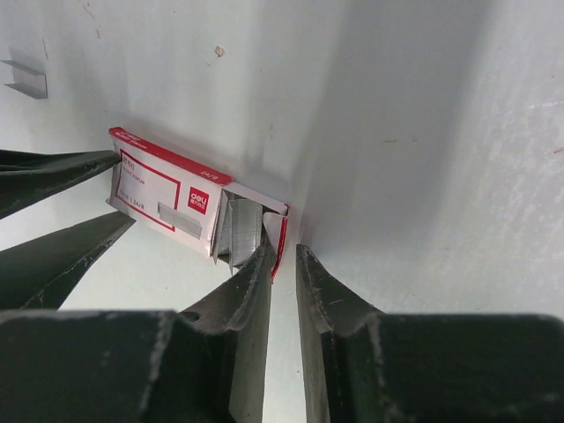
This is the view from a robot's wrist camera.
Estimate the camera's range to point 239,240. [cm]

15.2

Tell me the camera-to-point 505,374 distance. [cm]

3.1

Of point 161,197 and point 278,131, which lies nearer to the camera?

point 278,131

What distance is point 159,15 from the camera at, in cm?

13.5

